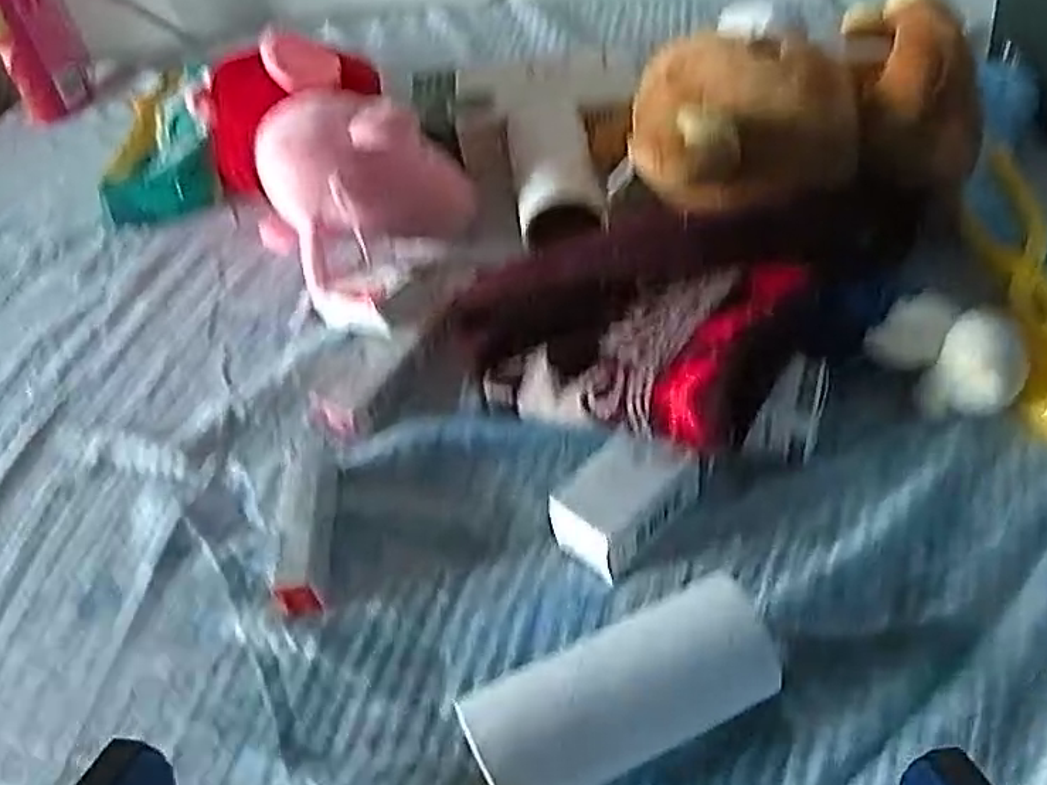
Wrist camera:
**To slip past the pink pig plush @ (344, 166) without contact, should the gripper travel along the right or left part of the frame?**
Right

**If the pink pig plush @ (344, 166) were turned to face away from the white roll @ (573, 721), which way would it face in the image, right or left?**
Left

